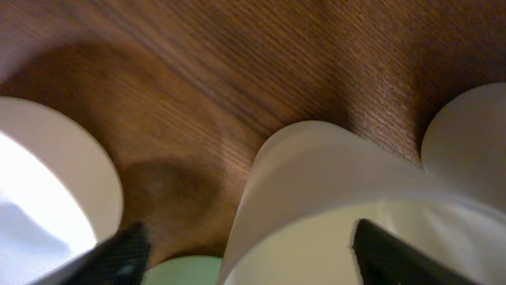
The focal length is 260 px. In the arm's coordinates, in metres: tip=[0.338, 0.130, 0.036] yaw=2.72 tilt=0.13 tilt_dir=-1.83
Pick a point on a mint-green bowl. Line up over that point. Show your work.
Mint-green bowl: pixel (188, 270)
Where the gripper would land: (254, 176)
Error right in the picture ≈ -0.036 m
Error up in the picture ≈ -0.051 m
Picture right, in the arm's axes = (cos(yaw), sin(yaw)) = (cos(2.72), sin(2.72)) = (-0.912, 0.409)
Picture up, in the arm's axes = (-sin(yaw), cos(yaw)) = (-0.409, -0.912)
Move = error right * picture right + error up * picture up = -0.036 * (-0.912, 0.409) + (-0.051) * (-0.409, -0.912) = (0.054, 0.032) m
New position = tip + move = (0.338, 0.130) + (0.054, 0.032) = (0.392, 0.162) m
Distance to move = sqrt(0.054^2 + 0.032^2) = 0.063 m
Already lined up (within 0.02 m)? 0.063 >= 0.02, so no
